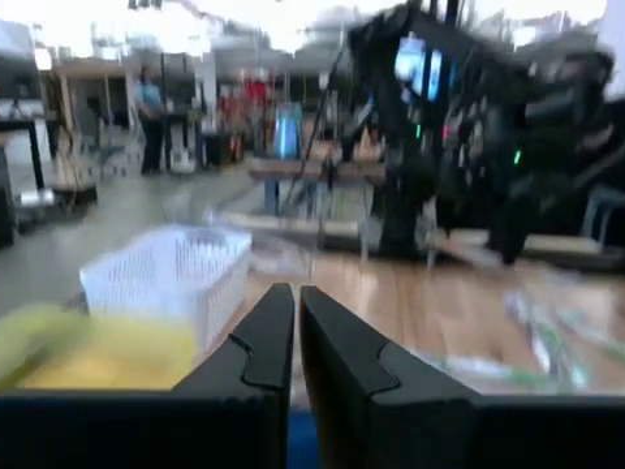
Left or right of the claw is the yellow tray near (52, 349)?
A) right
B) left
B
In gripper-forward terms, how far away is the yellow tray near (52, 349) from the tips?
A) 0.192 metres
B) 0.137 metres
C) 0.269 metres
C
